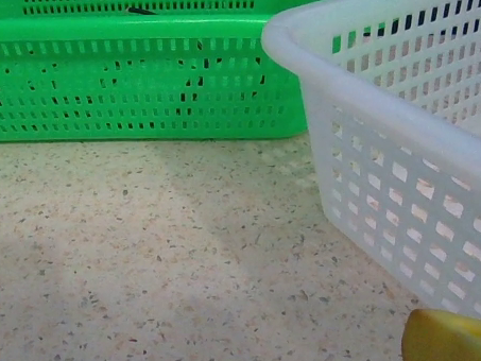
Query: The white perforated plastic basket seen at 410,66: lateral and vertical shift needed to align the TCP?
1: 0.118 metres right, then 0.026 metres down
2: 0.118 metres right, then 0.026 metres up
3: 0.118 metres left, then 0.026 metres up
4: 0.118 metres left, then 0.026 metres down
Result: 2
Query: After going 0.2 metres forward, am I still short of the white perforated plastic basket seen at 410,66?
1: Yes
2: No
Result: 2
